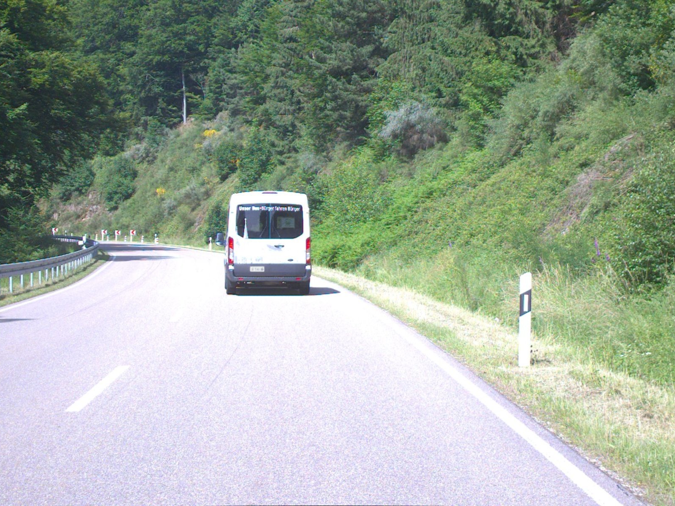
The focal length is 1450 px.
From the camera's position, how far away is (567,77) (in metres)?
54.0

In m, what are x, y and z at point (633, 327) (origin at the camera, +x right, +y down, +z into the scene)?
(4.06, 1.01, 19.92)

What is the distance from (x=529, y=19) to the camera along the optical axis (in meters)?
65.1

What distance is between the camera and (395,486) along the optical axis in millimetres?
8795

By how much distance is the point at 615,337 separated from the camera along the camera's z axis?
19.7m

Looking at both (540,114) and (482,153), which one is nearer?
(540,114)

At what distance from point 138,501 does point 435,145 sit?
6998 centimetres

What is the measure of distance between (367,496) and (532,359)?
8134 mm

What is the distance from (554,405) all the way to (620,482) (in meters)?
3.74

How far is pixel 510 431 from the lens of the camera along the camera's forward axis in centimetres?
1110

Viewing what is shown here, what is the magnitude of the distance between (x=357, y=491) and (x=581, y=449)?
8.49 feet

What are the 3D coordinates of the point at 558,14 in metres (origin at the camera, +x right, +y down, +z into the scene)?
(10.08, -10.80, 65.98)

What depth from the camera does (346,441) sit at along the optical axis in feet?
34.5

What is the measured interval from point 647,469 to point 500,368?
6602 millimetres

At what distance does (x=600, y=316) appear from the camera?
68.8 ft

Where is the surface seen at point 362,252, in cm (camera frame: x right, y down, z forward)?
(102, -2, 5895)

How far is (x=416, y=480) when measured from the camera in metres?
8.88

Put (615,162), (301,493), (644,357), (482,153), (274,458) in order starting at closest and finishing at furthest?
(301,493), (274,458), (644,357), (615,162), (482,153)

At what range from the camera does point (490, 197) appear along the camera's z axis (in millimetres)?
49277

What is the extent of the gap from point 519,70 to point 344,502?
56.1 meters

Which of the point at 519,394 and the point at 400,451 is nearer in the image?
the point at 400,451

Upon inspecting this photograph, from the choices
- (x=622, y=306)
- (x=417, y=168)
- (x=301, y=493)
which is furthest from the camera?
(x=417, y=168)

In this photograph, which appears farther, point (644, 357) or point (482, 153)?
point (482, 153)
